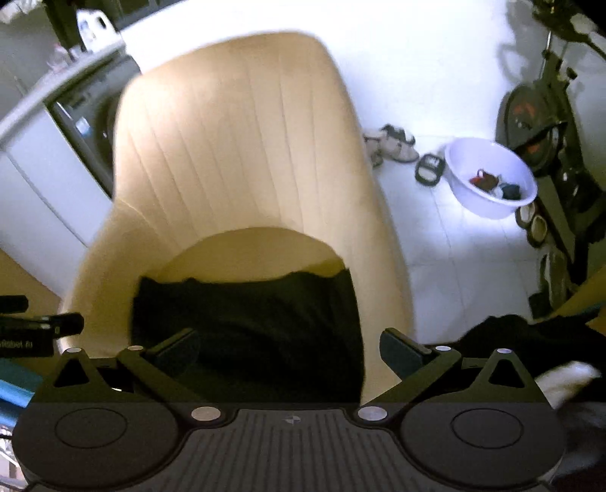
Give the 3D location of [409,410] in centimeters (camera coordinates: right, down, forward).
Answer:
(2.8, 3.3, 5.6)

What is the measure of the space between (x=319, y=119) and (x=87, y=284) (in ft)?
1.508

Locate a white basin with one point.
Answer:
[492, 182]

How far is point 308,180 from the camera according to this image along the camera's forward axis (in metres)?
0.428

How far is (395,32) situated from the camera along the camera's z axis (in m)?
0.785

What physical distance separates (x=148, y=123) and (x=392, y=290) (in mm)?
463

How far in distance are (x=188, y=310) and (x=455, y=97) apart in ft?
4.219

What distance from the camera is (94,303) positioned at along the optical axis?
0.410 m

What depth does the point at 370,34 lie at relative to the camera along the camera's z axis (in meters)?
0.821

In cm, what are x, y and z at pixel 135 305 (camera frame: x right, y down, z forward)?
(-28.9, 7.2, 48.0)

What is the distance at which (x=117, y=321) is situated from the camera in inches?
17.65

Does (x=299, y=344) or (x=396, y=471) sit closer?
(x=396, y=471)

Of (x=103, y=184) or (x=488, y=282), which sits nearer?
(x=488, y=282)

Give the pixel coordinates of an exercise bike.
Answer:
(545, 114)

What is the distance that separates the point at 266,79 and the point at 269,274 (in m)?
0.303

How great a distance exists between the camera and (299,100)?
36.6cm

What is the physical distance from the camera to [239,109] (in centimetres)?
39.2

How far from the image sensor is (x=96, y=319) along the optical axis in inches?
16.13

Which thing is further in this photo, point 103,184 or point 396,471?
point 103,184
